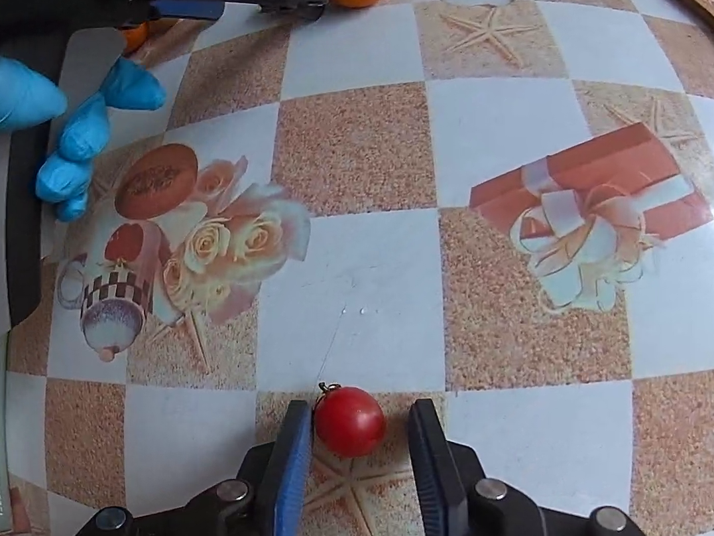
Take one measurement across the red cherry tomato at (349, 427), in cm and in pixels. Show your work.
True size ≈ 2.2 cm
Endpoints: (347, 457), (352, 387)
Size in the image = √((352 − 347)² + (457 − 387)²) = 70 px
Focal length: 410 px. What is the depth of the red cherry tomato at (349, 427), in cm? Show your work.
Distance = focal length × true size ÷ size in the image = 410 × 2.2 ÷ 70 = 12.9 cm
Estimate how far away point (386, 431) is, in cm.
13.0
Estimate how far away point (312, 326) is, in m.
0.142
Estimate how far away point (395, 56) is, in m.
0.161
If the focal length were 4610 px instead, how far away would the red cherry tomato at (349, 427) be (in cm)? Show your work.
Distance = focal length × true size ÷ size in the image = 4610 × 2.2 ÷ 70 = 144.9 cm
